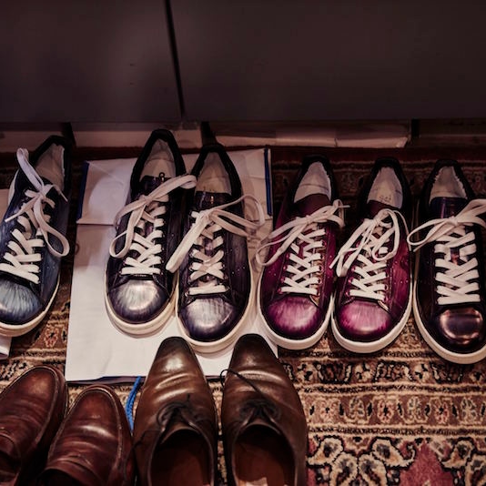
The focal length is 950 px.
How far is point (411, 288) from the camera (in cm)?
120.8
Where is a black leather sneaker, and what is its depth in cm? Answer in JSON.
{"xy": [214, 253], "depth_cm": 120.6}
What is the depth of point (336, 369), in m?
1.18
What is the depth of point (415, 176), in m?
1.32
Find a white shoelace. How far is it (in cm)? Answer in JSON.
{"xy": [32, 227], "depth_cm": 122.1}
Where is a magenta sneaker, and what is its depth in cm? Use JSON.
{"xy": [375, 265], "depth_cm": 119.1}
